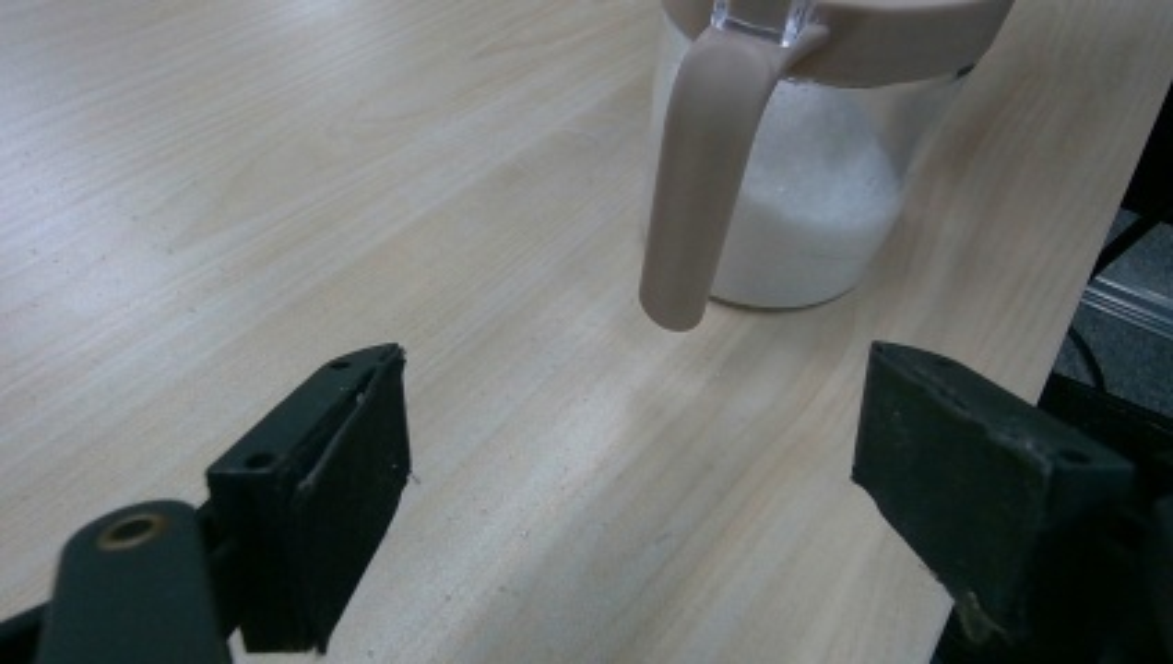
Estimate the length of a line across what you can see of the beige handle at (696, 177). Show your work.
Actual span ≈ 6.5 cm
Edge pixels: (642, 304), (756, 40)
Span in pixels = √((756 - 642)² + (304 - 40)²) = 288 px
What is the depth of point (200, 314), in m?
0.184
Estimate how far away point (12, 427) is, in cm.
15.8
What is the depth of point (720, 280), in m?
0.182
